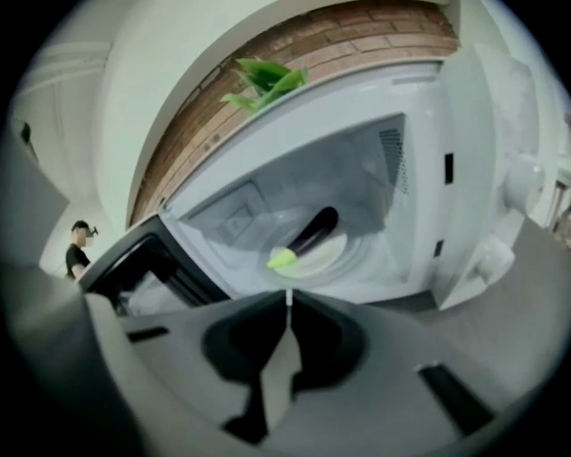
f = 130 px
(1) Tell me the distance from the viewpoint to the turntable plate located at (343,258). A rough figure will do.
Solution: It's roughly 20 cm from the lens.
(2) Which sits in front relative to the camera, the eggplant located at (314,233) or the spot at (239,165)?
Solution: The spot at (239,165) is the nearer one.
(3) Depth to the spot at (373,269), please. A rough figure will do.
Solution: Around 16 cm.
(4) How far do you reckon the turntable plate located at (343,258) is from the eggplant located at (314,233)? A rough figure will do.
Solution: Close to 6 cm.
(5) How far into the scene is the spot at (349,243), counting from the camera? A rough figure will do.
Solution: 22 cm.
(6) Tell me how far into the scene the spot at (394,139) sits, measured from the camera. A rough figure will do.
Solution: That's 8 cm.
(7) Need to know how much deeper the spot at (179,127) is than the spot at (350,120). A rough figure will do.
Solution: Close to 38 cm.
